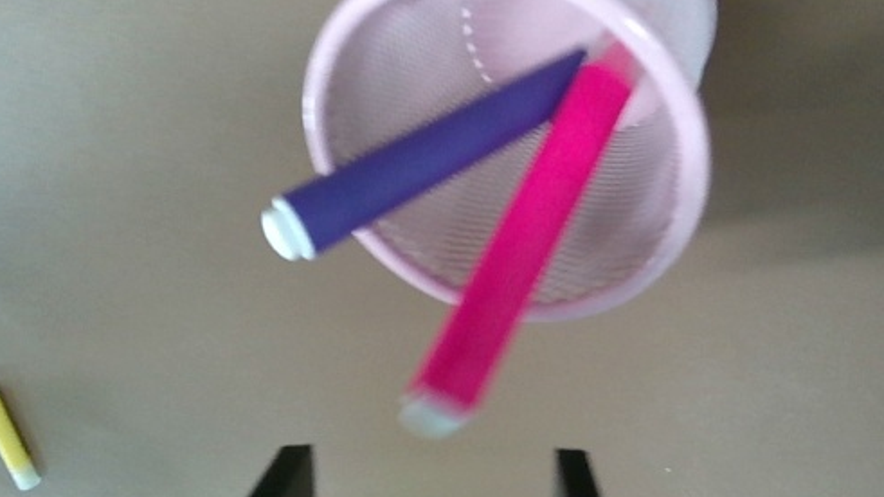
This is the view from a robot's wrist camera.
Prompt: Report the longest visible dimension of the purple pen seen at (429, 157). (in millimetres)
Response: 72

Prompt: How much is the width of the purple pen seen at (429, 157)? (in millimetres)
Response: 12

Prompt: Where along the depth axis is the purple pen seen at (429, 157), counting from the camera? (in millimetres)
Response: 142

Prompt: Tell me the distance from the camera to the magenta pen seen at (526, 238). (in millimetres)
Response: 141

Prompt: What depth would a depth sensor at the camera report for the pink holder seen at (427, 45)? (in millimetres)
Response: 170

